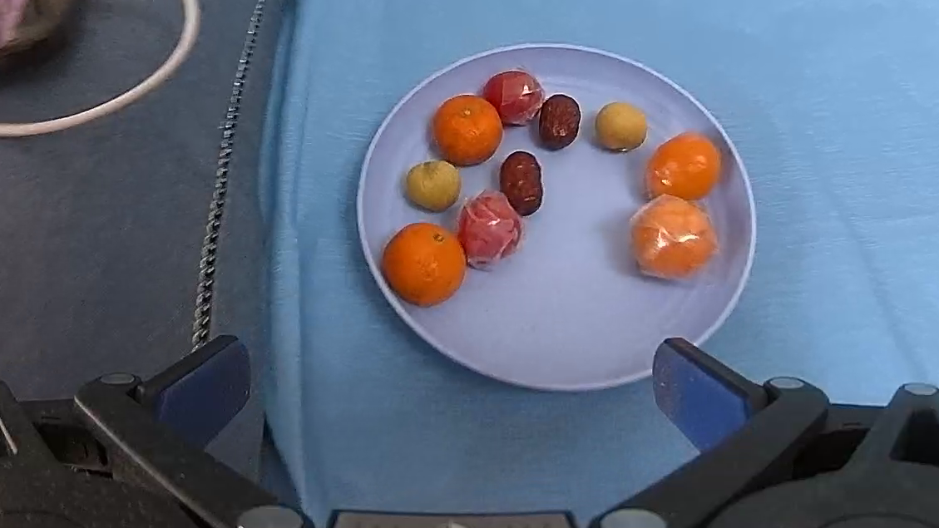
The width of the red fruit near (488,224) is 3.0 cm.
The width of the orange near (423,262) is 3.7 cm.
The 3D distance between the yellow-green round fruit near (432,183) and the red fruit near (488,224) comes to 4.0 cm.
